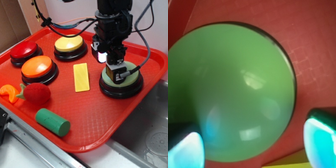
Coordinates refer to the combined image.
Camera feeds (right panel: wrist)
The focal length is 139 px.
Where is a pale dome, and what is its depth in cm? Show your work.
Pixel: (226, 91)
Edges: (174, 44), (281, 134)
Apparent size = √((281 - 174)² + (134 - 44)²) = 140 px
Actual size ≈ 6.7 cm
Depth = focal length · actual size / apparent size = 139 · 6.7 / 140 = 6.7 cm
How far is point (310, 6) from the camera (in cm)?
9.5
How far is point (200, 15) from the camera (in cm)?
9.1
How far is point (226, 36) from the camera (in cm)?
6.3
